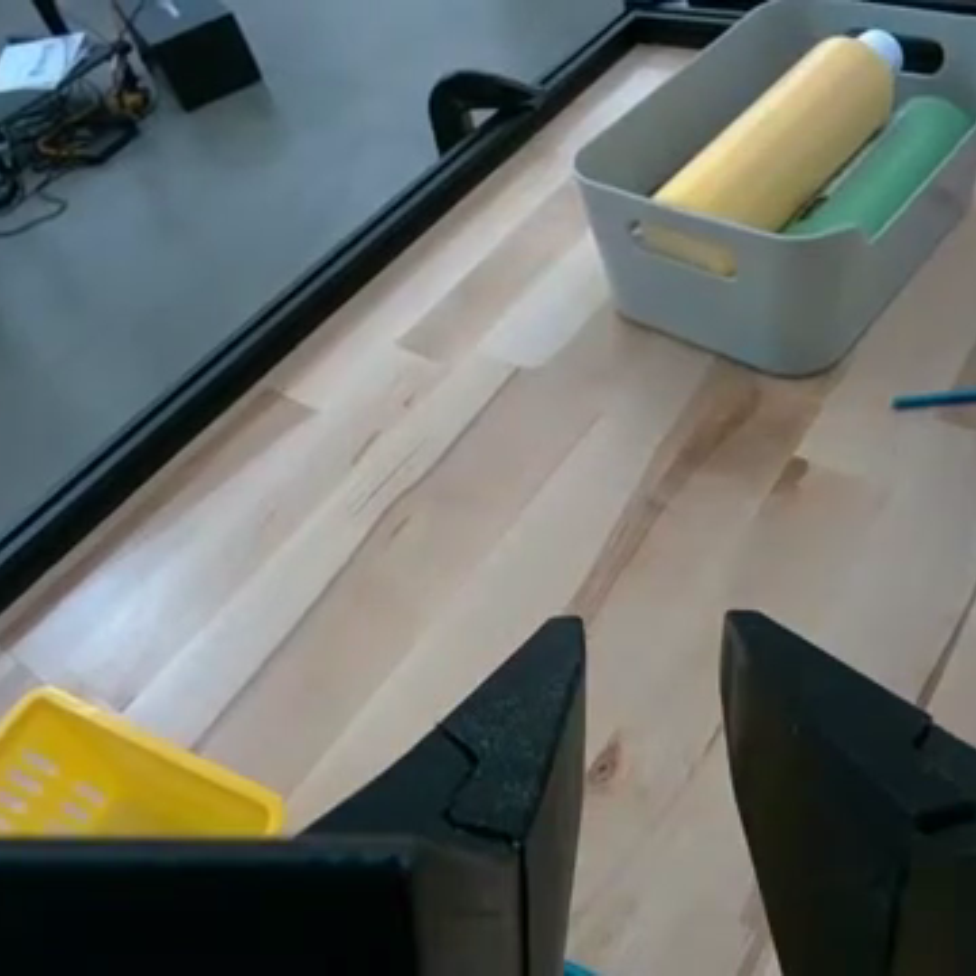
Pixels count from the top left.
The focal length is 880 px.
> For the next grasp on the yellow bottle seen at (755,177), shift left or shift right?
right
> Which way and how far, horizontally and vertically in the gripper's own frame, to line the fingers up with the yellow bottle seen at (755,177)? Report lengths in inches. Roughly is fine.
right: 3, up: 2
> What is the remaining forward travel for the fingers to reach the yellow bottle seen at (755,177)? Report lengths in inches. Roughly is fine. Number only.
12
